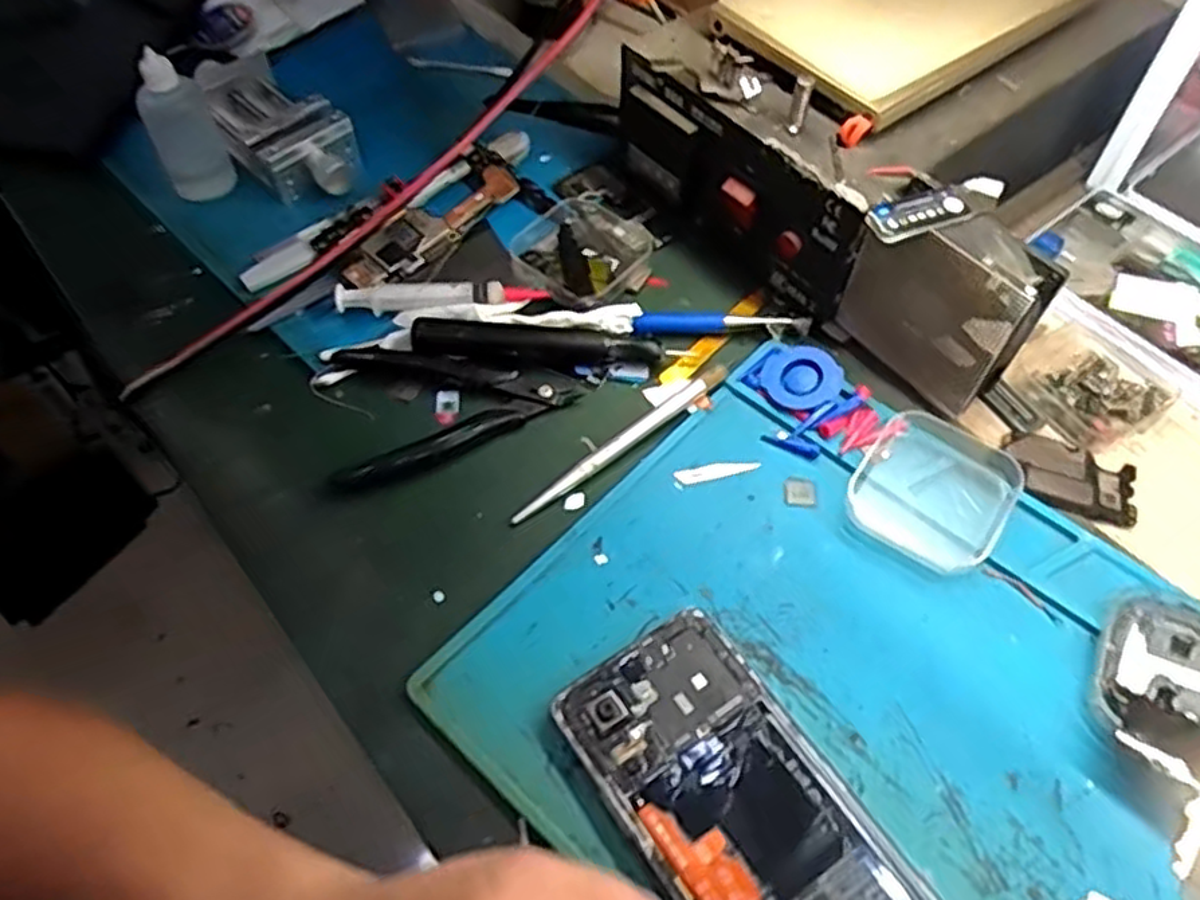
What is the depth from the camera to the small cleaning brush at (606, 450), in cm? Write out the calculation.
Edges: (509, 524), (726, 368)
Real size parallel to the image plane: about 12.6 cm
Apparent size = sqrt((726 - 509)^2 + (524 - 368)^2) = 267 px
Focal length: about 860 px
Distance = focal length * real size / apparent size = 860 * 12.6 / 267 = 40.6 cm
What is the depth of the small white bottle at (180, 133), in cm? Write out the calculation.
Edges: (145, 47), (214, 200)
Real size parallel to the image plane: about 9.4 cm
Apparent size = sqrt((214 - 145)^2 + (200 - 47)^2) = 168 px
Distance = focal length * real size / apparent size = 860 * 9.4 / 168 = 48.1 cm
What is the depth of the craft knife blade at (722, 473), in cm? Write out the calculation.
Edges: (675, 480), (758, 462)
Real size parallel to the image plane: about 4.0 cm
Apparent size = sqrt((758 - 675)^2 + (480 - 462)^2) = 85 px
Distance = focal length * real size / apparent size = 860 * 4.0 / 85 = 40.5 cm
